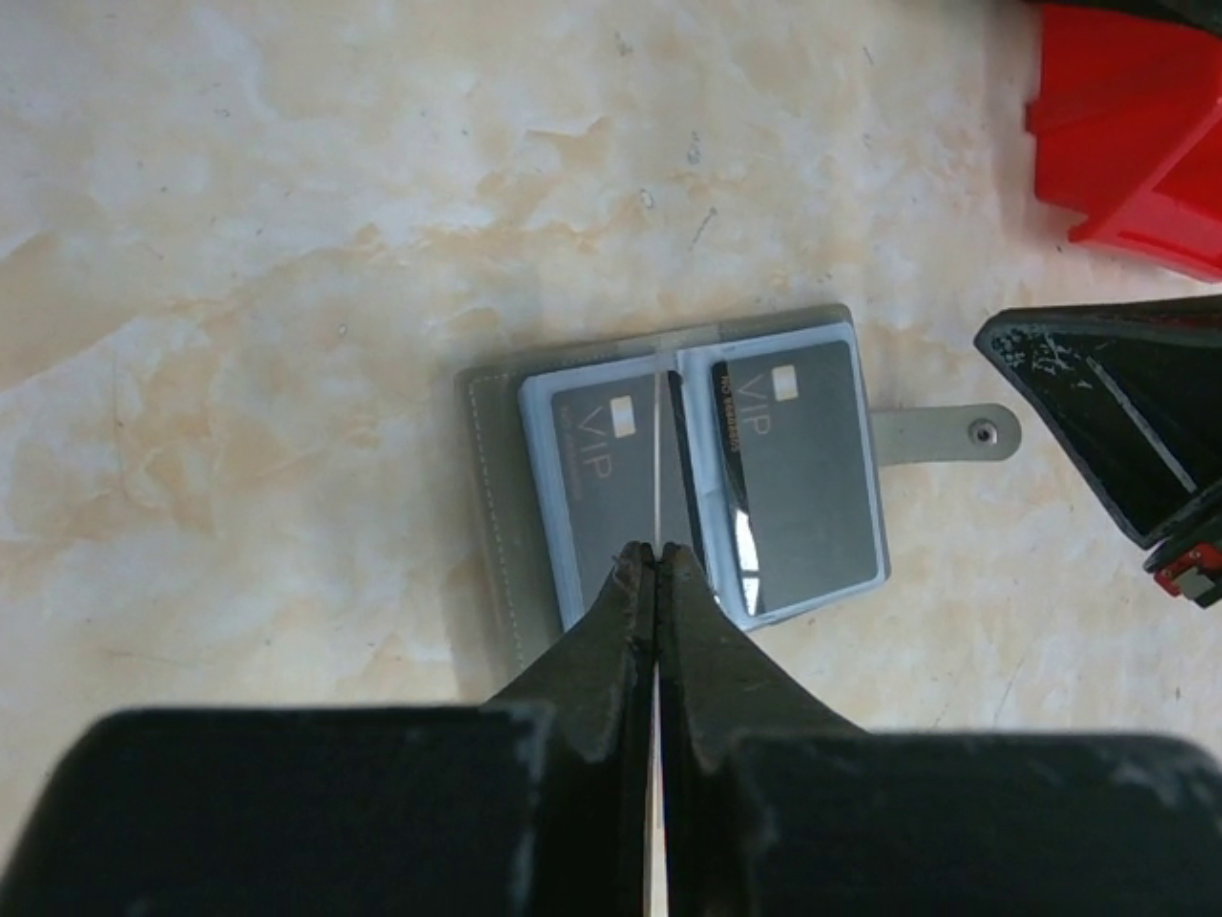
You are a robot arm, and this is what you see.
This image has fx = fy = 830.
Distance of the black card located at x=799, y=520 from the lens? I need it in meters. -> Around 0.280 meters
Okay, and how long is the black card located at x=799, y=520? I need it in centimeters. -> Around 8.5 centimeters
